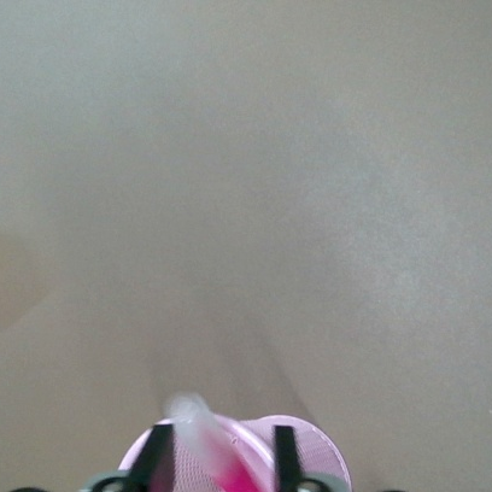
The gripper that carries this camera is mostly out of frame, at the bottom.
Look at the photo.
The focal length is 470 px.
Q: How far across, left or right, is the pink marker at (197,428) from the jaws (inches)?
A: Just about 0.4 in left.
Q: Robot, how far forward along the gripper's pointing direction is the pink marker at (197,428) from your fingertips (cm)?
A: The pink marker at (197,428): 1.9 cm.
